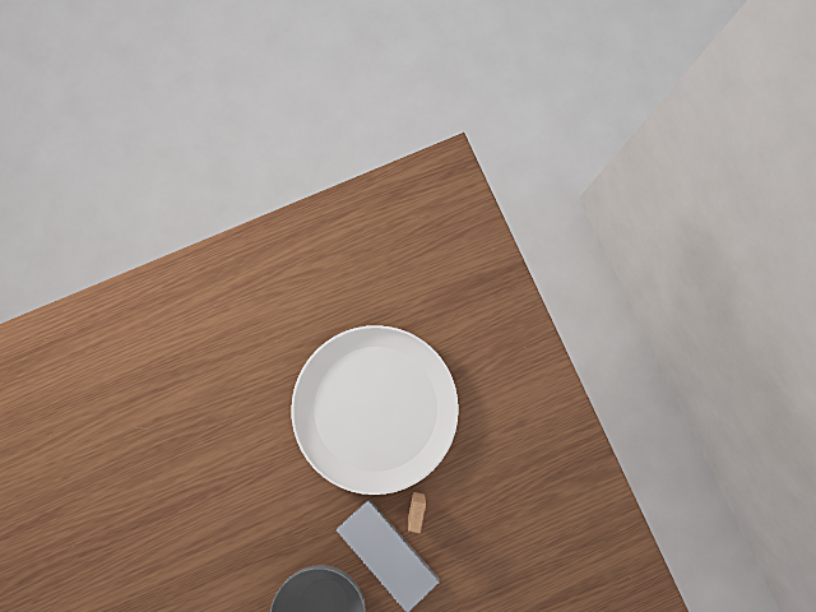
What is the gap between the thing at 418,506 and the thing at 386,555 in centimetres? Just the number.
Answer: 1.4
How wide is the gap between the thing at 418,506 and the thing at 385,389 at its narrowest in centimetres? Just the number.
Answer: 0.8
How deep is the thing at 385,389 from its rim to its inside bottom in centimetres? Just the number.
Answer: 1.6
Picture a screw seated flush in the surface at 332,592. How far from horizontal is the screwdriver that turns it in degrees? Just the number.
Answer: 90
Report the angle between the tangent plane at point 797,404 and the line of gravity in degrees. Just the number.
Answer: 0
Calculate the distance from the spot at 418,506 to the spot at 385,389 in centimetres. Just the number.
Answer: 11.6
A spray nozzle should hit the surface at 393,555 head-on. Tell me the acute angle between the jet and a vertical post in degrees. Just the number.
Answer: 0
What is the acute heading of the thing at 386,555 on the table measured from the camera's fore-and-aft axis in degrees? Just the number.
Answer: 43
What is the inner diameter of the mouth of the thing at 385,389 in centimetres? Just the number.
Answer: 14.9
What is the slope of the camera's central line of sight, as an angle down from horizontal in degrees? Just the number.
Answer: 82
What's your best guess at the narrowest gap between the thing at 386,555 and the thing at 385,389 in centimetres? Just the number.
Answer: 0.8
